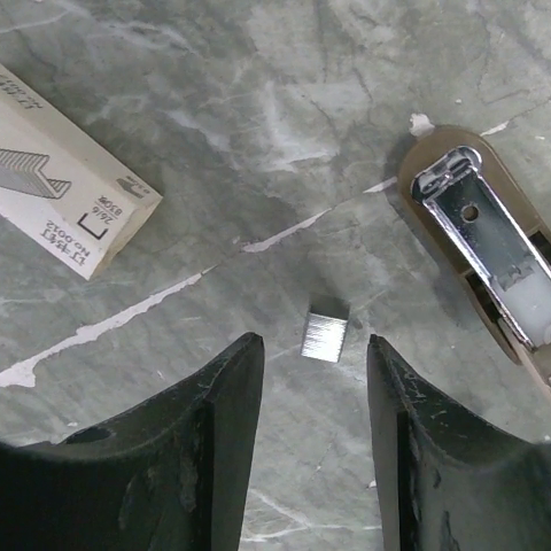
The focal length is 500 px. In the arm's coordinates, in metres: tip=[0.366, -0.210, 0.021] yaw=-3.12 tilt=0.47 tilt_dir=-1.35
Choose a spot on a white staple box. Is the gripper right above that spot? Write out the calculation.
White staple box: at (35, 167)
Where the gripper would land: (318, 323)
Gap right in the picture ≈ -0.069 m
Gap up in the picture ≈ 0.051 m
Picture right, in the arm's axes = (cos(yaw), sin(yaw)) = (cos(-3.12), sin(-3.12)) = (-1.000, -0.022)
Picture up, in the arm's axes = (-sin(yaw), cos(yaw)) = (0.022, -1.000)
Move = gap right × picture right + gap up × picture up = -0.069 × (-1.000, -0.022) + 0.051 × (0.022, -1.000) = (0.070, -0.049) m
Target = tip + move = (0.366, -0.210) + (0.070, -0.049) = (0.436, -0.259) m
Distance to move = √(0.070² + (-0.049)²) = 0.085 m
Lined up (within 0.02 m)? 0.085 ≥ 0.02, so no
